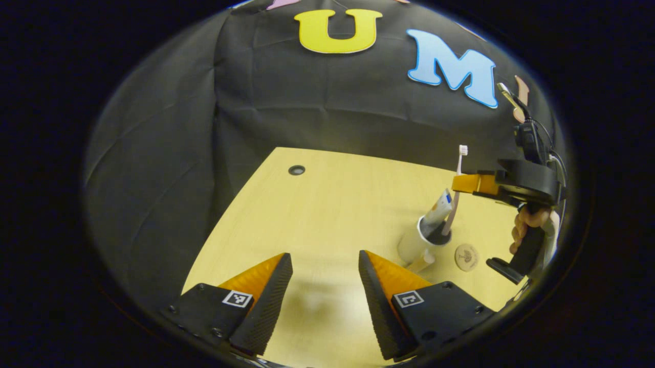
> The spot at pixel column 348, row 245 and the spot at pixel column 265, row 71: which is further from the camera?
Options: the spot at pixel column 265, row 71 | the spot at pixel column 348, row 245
the spot at pixel column 265, row 71
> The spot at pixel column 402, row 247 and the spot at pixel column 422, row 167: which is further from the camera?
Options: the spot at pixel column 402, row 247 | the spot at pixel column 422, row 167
the spot at pixel column 422, row 167
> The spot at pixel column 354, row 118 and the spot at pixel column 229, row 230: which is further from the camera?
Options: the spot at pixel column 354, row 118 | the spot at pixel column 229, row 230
the spot at pixel column 354, row 118
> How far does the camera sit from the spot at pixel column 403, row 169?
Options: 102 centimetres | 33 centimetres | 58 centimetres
58 centimetres
